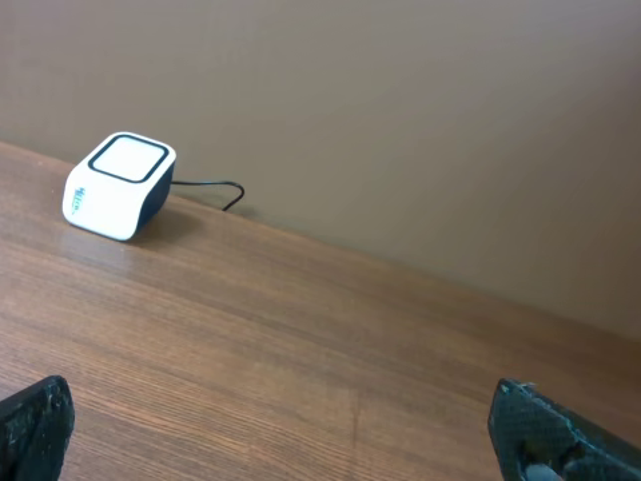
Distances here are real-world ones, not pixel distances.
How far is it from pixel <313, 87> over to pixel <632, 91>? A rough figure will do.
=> About 0.39 m
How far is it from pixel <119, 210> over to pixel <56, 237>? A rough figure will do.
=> About 0.07 m
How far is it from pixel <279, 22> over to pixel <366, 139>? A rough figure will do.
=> About 0.19 m
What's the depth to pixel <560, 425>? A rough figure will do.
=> About 0.08 m
